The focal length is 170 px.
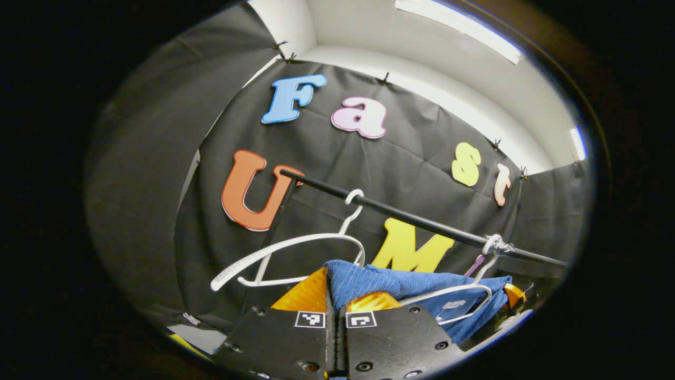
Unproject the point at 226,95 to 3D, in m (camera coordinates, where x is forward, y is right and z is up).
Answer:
(0.467, -0.449, 0.453)

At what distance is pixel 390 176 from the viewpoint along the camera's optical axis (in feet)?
1.910

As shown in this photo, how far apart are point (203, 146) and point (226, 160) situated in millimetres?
143

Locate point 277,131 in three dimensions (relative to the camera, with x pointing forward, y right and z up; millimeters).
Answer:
(587, -229, 274)

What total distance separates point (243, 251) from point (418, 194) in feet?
2.312

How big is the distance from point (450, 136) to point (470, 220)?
0.438m

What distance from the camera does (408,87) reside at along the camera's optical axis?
0.667 metres

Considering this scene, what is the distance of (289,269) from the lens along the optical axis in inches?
20.87

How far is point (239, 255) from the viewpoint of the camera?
53.9 centimetres

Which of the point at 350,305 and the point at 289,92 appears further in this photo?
the point at 289,92

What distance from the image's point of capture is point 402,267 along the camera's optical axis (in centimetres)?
52.7

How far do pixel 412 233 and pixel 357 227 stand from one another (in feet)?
0.640

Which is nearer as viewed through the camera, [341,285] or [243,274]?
[341,285]

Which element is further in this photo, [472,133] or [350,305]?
[472,133]

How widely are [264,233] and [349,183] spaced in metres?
0.361

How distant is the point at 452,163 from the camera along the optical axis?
585 millimetres

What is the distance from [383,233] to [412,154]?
0.358 metres

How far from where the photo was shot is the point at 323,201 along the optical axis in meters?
0.553

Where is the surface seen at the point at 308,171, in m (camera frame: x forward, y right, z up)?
(0.579, -0.098, 0.087)

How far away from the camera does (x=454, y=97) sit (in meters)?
0.660

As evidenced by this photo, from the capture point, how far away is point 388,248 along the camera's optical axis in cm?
52.4
